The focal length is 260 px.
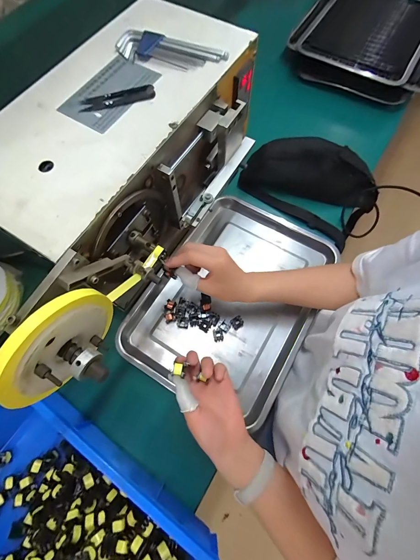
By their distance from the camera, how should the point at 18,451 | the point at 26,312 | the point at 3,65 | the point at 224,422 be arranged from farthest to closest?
1. the point at 3,65
2. the point at 18,451
3. the point at 224,422
4. the point at 26,312

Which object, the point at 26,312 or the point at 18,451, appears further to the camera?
the point at 18,451

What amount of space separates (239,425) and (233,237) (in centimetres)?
34.7

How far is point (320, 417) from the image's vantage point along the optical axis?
26.5 centimetres

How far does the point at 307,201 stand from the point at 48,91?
49.5cm

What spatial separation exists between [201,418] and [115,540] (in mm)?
172

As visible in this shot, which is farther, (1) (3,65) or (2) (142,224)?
(1) (3,65)

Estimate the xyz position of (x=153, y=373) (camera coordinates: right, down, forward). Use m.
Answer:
(-0.097, 0.159, 0.440)

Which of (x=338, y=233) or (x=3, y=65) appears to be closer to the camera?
(x=338, y=233)

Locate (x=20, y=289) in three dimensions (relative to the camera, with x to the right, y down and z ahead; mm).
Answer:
(-360, 18, 489)

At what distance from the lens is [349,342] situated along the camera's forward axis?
27.3cm

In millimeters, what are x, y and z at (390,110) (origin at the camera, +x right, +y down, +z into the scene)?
(460, -431, 656)

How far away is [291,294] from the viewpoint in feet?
1.348

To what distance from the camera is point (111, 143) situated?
1.050 ft

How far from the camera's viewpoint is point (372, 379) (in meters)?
0.237

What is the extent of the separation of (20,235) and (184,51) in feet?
1.086

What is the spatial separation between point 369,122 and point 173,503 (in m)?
0.955

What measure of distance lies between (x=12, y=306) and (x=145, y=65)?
46.4 cm

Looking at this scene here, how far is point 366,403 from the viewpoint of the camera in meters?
0.232

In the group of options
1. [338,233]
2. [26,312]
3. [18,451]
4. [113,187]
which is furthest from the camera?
[338,233]

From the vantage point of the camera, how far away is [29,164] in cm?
30.5

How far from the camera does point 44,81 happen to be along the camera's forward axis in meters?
0.357

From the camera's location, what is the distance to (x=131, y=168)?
1.000 feet
